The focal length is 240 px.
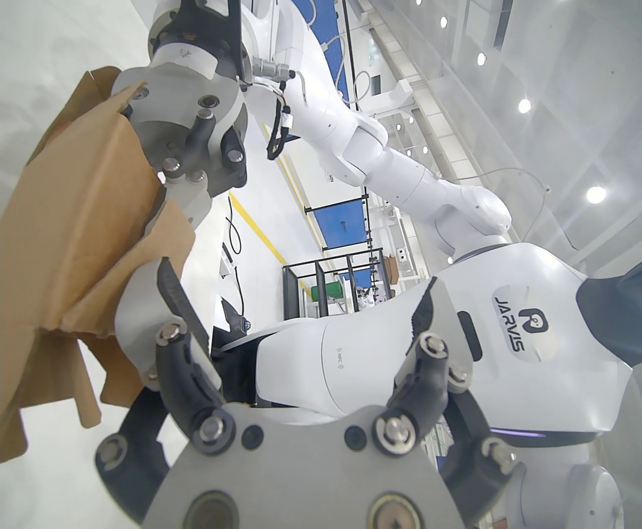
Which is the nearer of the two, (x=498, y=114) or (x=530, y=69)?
(x=530, y=69)

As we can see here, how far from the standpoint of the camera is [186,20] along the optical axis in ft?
0.446

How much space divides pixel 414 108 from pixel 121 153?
20.512 feet

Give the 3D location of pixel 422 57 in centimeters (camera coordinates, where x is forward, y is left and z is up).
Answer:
(445.3, -227.2, 414.6)

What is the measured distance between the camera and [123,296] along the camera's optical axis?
0.277 ft

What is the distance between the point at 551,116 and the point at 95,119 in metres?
4.449

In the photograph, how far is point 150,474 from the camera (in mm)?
61

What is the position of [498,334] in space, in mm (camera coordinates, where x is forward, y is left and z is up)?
(299, -247, -85)

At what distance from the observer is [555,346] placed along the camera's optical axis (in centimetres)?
26.9

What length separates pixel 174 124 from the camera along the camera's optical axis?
12.3 cm

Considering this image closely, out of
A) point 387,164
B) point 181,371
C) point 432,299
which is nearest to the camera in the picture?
point 181,371

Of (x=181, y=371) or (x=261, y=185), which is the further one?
(x=261, y=185)

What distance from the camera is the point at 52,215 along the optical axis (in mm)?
75

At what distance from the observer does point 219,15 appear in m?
0.137

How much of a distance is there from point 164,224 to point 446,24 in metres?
6.045

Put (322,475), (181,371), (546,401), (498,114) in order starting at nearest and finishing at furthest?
(322,475) → (181,371) → (546,401) → (498,114)

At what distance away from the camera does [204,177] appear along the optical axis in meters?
0.124

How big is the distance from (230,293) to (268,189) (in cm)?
151.1

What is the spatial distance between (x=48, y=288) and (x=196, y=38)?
0.171 m

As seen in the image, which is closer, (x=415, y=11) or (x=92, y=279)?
(x=92, y=279)

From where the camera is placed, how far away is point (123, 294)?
8.5 cm

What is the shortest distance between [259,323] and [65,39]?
5.935 ft

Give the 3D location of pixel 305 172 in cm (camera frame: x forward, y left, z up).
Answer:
(356.7, 1.9, 142.5)
